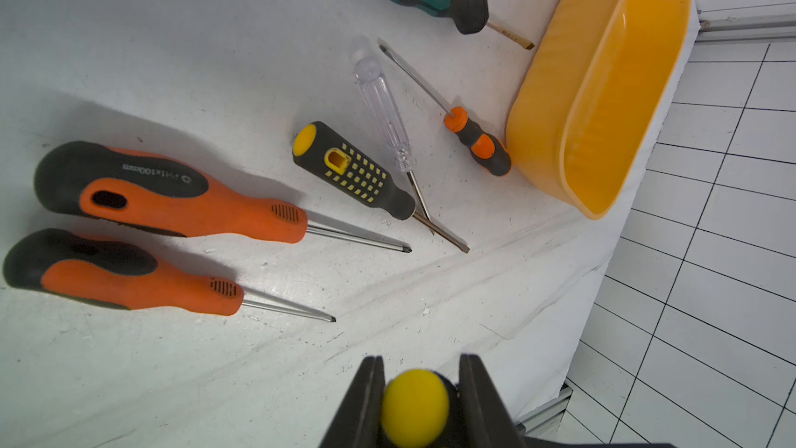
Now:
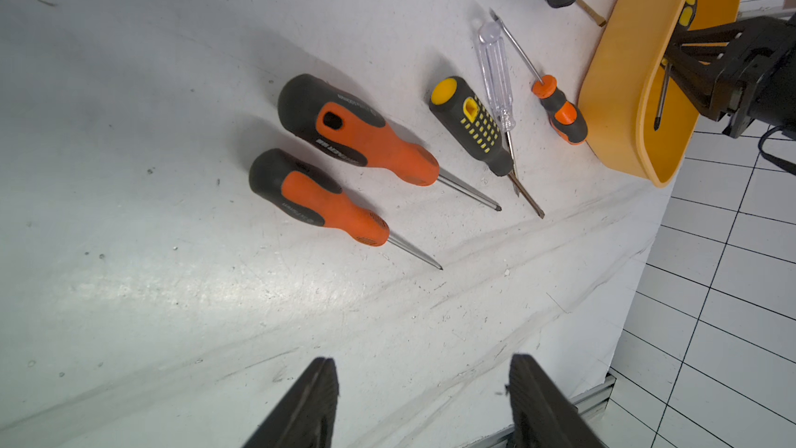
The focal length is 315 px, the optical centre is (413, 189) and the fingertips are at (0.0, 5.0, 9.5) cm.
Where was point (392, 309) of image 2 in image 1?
[269, 370]
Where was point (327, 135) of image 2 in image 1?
[105, 216]
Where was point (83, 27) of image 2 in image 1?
out of view
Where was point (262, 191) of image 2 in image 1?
[18, 285]
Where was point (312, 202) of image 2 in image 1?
[97, 291]
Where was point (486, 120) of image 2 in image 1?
[364, 169]
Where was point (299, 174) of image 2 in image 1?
[74, 261]
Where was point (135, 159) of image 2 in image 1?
out of view
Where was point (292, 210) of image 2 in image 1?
[75, 300]
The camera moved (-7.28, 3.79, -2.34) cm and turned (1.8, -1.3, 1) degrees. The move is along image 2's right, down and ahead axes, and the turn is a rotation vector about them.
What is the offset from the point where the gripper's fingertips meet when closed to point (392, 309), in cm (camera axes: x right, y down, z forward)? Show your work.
In image 1: (269, 370)
Lens distortion: small
Corrected for the turn = (269, 370) rotated by (-1.8, 1.3, -1) degrees = (278, 384)
Parallax in x = 278 - 392 = -114 px
Pixels from centre = 278 - 413 = -135 px
Depth = (focal length * move right - pixels from centre * move ahead) / parallax = (315 * (-7.28) - (-135) * (-2.34)) / (-114) = (-2293.2 - 315.9) / (-114) = -2609.1 / (-114) = 22.9 cm
Right of the camera ~ -1.6 cm
Down from the camera ~ 8.1 cm
From the fingertips = (right, down, depth) - fingertips = (-1.6, 8.1, 22.9) - (0.0, 5.0, 9.5) = (-1.6, 3.1, 13.4) cm
Between the fingers? no
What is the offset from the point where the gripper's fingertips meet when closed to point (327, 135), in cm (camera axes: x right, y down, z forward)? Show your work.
In image 1: (105, 216)
Lens distortion: small
Corrected for the turn = (105, 216) rotated by (-1.8, 1.3, -1) degrees = (118, 231)
Parallax in x = 118 - 327 = -209 px
Pixels from centre = 118 - 413 = -295 px
Depth = (focal length * move right - pixels from centre * move ahead) / parallax = (315 * (-7.28) - (-295) * (-2.34)) / (-209) = (-2293.2 - 690.3) / (-209) = -2983.5 / (-209) = 14.3 cm
Right of the camera ~ -3.9 cm
Down from the camera ~ -2.3 cm
From the fingertips = (right, down, depth) - fingertips = (-3.9, -2.3, 14.3) - (0.0, 5.0, 9.5) = (-3.9, -7.3, 4.8) cm
Between the fingers? no
